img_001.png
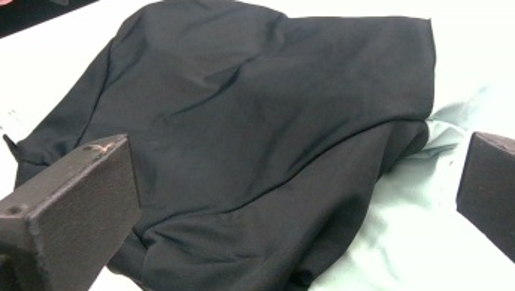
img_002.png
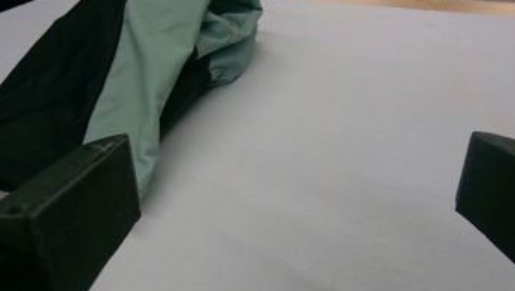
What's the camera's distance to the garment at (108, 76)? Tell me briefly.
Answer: Roughly 0.224 m from the viewpoint.
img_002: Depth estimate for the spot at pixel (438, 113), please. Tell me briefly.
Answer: About 0.222 m.
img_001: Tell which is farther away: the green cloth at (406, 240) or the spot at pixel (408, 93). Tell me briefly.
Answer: The spot at pixel (408, 93), I'd say.
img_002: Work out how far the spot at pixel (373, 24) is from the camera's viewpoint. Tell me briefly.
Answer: 0.345 m.
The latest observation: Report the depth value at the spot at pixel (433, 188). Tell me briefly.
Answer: The depth is 0.175 m.
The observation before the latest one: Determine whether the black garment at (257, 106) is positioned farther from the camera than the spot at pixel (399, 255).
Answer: yes
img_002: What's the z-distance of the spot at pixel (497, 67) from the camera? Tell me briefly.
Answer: 0.254 m, roughly.
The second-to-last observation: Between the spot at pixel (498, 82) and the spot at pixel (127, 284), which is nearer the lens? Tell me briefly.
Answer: the spot at pixel (127, 284)
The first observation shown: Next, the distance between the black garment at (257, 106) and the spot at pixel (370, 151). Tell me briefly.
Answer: approx 0.079 m
